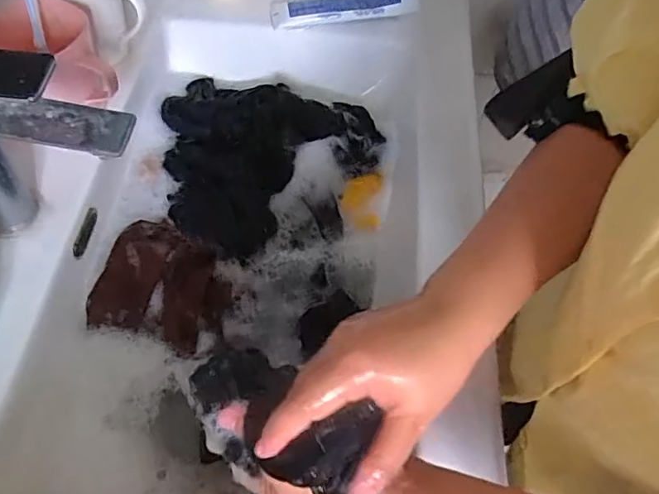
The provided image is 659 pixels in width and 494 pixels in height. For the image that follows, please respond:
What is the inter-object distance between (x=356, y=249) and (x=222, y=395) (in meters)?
0.235

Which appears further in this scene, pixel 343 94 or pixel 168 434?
pixel 343 94

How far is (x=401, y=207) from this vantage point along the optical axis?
22.70 inches

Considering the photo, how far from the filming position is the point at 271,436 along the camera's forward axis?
12.34 inches

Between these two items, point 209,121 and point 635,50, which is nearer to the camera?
point 635,50

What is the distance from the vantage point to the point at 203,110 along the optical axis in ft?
2.088

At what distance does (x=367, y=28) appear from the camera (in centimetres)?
66.0

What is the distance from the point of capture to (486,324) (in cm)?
32.1

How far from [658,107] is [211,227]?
409 millimetres

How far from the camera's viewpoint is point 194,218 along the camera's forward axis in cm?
55.8

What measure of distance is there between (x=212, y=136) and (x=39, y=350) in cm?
29.4

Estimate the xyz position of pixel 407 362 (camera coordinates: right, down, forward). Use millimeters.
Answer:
(43, 65, 305)

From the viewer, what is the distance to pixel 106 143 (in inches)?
14.69

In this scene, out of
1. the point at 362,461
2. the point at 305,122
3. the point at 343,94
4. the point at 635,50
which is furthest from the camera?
the point at 343,94

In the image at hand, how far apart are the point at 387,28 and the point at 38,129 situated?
0.451 meters

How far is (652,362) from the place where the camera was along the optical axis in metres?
0.225

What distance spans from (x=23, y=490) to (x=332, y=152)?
1.356 ft

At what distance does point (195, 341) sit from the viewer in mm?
502

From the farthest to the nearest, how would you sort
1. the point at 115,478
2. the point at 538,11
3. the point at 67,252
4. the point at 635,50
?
1. the point at 538,11
2. the point at 67,252
3. the point at 115,478
4. the point at 635,50

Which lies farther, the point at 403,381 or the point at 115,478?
the point at 115,478

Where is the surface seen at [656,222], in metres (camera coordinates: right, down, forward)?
(0.132, -0.010, 0.221)

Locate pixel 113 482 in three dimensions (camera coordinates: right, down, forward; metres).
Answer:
(-0.179, 0.195, 0.441)

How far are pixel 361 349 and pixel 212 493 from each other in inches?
9.87
